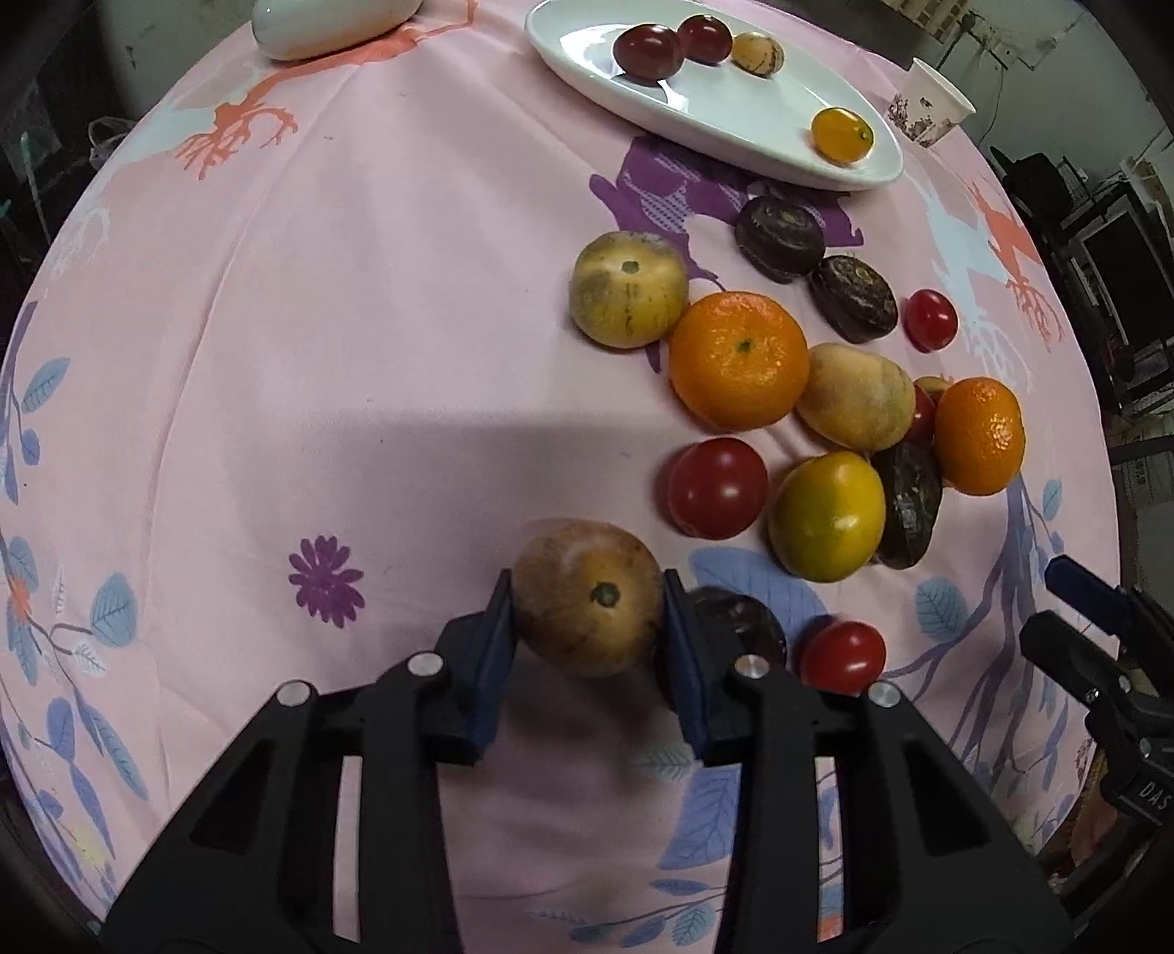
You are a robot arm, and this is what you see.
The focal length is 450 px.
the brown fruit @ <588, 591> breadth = 3.6 centimetres
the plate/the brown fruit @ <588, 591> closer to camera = the brown fruit
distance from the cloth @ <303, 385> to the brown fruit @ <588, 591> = 11.5 centimetres
